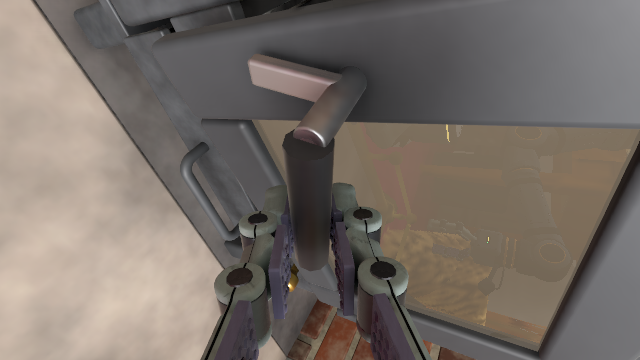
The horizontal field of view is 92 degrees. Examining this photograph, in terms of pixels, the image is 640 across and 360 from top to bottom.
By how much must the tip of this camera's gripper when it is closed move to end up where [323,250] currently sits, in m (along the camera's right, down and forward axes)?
(0.005, 0.012, 0.001)

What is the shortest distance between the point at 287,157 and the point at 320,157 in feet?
0.04

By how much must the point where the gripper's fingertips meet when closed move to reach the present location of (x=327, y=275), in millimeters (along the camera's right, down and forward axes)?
(11, 70, 152)

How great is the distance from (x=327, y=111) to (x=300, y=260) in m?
0.08

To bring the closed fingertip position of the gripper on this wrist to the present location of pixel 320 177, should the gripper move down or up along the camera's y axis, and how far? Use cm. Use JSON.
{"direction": "up", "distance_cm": 2.1}

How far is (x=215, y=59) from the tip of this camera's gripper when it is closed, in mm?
89

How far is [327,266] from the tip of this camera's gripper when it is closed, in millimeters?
158

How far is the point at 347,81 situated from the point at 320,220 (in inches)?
2.05

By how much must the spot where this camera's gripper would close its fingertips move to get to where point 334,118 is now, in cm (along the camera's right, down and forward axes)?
(0.8, -4.0, -3.8)

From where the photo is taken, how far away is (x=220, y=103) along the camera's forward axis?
6.65 inches

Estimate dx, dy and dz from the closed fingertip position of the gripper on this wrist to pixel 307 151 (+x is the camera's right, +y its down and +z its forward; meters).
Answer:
(0.000, -0.029, -0.042)

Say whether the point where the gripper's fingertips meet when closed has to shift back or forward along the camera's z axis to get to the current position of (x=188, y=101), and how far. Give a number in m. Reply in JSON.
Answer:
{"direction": "forward", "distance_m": 0.043}

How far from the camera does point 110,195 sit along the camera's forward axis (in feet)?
1.08

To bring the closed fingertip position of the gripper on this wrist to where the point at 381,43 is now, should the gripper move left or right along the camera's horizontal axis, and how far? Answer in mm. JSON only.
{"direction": "right", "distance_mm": 25}

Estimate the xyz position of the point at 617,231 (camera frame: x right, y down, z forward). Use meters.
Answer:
(0.113, 0.020, 0.118)

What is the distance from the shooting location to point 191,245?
1.391 ft

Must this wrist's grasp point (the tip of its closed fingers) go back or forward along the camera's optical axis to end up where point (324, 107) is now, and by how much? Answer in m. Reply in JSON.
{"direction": "back", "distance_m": 0.038}

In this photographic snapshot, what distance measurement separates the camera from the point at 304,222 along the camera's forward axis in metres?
0.12

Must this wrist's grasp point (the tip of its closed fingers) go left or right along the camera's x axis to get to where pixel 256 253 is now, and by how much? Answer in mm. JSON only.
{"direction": "left", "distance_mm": 18}

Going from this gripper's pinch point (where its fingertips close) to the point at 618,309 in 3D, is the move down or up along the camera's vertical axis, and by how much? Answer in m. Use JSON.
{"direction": "down", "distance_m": 0.042}
